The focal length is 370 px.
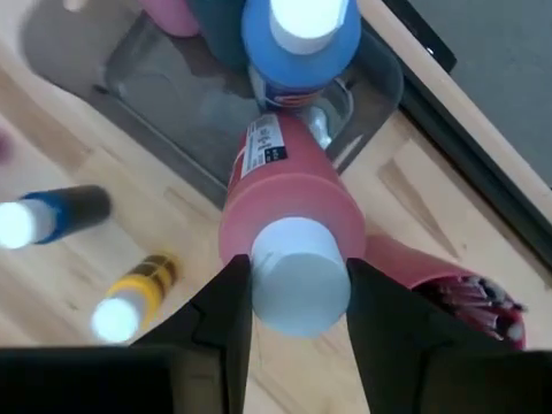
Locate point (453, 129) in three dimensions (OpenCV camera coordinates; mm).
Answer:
(134, -59, 286)

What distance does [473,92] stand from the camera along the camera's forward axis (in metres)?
1.13

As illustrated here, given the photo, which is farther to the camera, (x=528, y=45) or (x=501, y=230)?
(x=528, y=45)

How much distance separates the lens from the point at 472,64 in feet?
3.67

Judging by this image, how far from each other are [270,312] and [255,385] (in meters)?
0.26

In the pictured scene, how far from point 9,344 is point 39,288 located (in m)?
0.06

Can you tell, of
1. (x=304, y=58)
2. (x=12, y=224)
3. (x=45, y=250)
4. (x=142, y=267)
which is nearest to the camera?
(x=304, y=58)

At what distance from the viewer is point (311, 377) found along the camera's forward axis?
327 millimetres

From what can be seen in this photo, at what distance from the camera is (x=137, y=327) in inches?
8.65

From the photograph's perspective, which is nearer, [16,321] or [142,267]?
[142,267]

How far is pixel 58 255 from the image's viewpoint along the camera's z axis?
309 mm

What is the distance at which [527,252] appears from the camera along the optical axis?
31.7cm

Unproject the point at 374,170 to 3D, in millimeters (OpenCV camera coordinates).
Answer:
(79, -29, 306)

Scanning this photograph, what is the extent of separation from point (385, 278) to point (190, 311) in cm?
4.6

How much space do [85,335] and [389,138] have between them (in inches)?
11.99

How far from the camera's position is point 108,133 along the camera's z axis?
0.30 m

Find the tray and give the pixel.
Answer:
(368,85)

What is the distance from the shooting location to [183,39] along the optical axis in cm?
28.9
